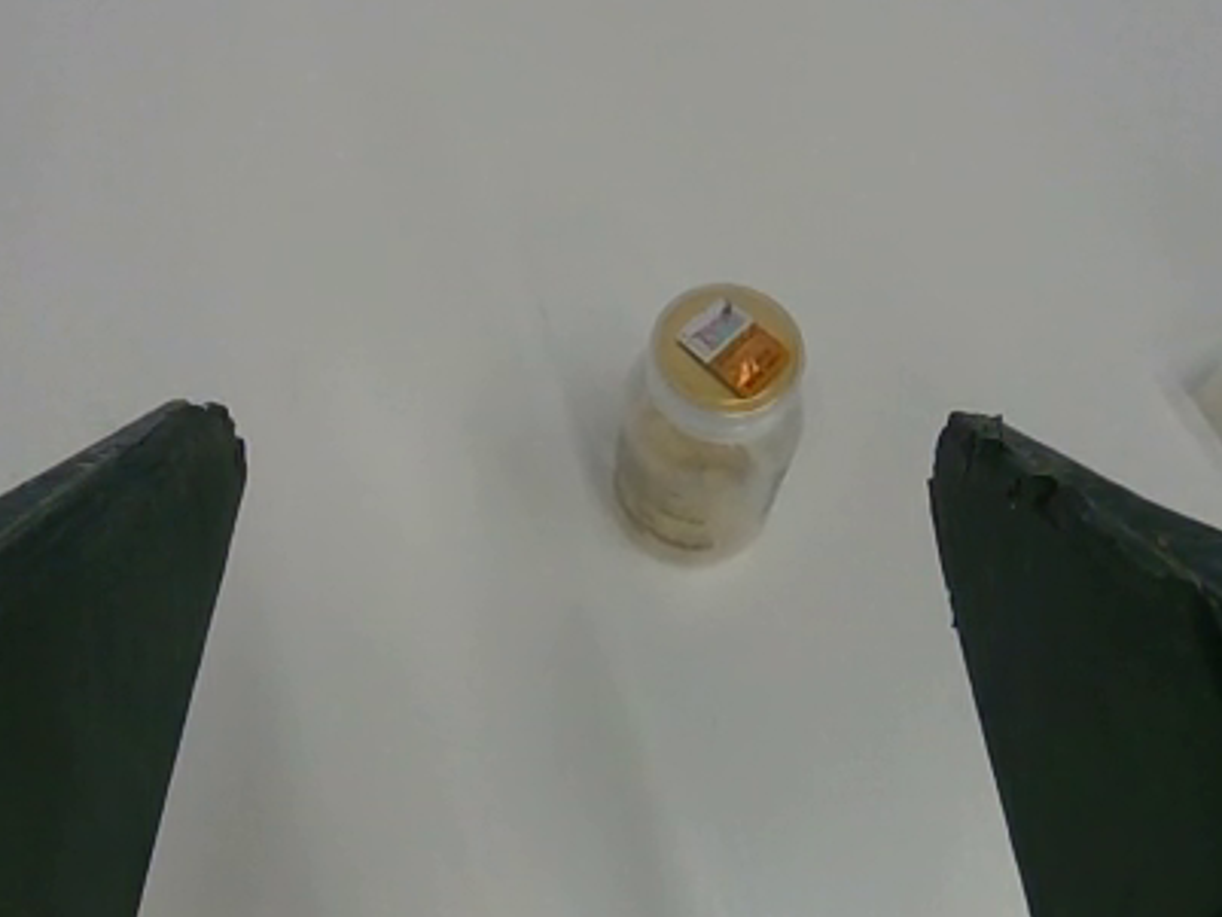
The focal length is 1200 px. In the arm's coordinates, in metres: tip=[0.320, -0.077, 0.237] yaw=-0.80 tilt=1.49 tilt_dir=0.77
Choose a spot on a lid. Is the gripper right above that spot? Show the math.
Lid: at (723, 348)
Spot straight below the gripper: (573, 819)
Offset right in the picture: about 0.037 m
Offset up in the picture: about 0.091 m
Picture right, in the arm's axes = (cos(yaw), sin(yaw)) = (cos(-0.80), sin(-0.80)) = (0.697, -0.717)
Picture up, in the arm's axes = (-sin(yaw), cos(yaw)) = (0.717, 0.697)
Move = offset right * picture right + offset up * picture up = 0.037 * (0.697, -0.717) + 0.091 * (0.717, 0.697) = (0.091, 0.037) m
Target = tip + move = (0.320, -0.077) + (0.091, 0.037) = (0.411, -0.040) m
Length of the move = sqrt(0.091^2 + 0.037^2) = 0.098 m
Lined up (within 0.02 m)? 0.098 >= 0.02, so no
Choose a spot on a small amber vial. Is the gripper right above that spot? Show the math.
Small amber vial: at (711, 424)
Spot straight below the gripper: (573, 819)
Offset right in the picture: about 0.034 m
Offset up in the picture: about 0.075 m
Picture right, in the arm's axes = (cos(yaw), sin(yaw)) = (cos(-0.80), sin(-0.80)) = (0.697, -0.717)
Picture up, in the arm's axes = (-sin(yaw), cos(yaw)) = (0.717, 0.697)
Move = offset right * picture right + offset up * picture up = 0.034 * (0.697, -0.717) + 0.075 * (0.717, 0.697) = (0.077, 0.028) m
Target = tip + move = (0.320, -0.077) + (0.077, 0.028) = (0.397, -0.049) m
Length of the move = sqrt(0.077^2 + 0.028^2) = 0.082 m
Lined up (within 0.02 m)? 0.082 >= 0.02, so no
